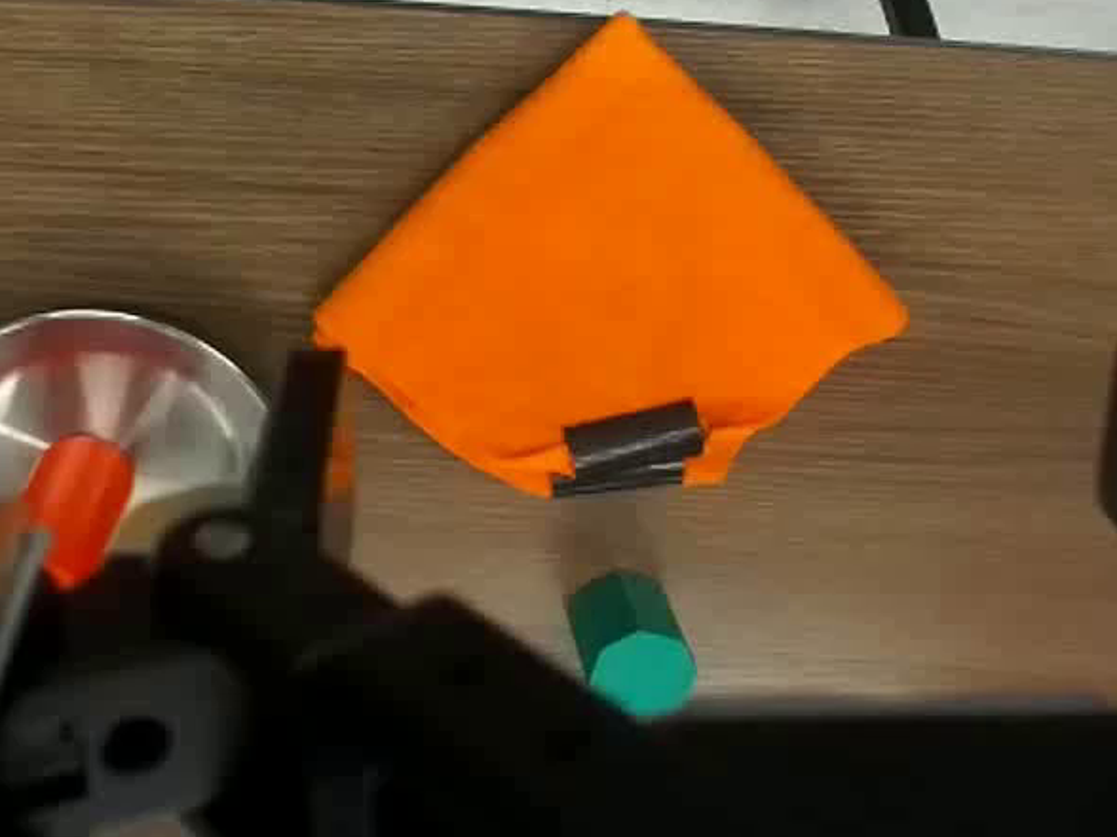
The distance from the green cylinder located at x=633, y=646 to the red sauce bottle located at x=80, y=494 is 197 mm.
From the image, the width of the folded orange cloth located at x=608, y=245 is estimated at 147 mm.
The range from the camera to the folded orange cloth located at x=608, y=245 is 459 mm.
In this image, the depth of the brown table located at x=1076, y=190 is roughly 483 mm.
The z-distance from the camera to the black clip located at x=633, y=439 is 474 mm.
Taking depth into account, the folded orange cloth located at x=608, y=245 and the brown table located at x=1076, y=190 are 167 mm apart.
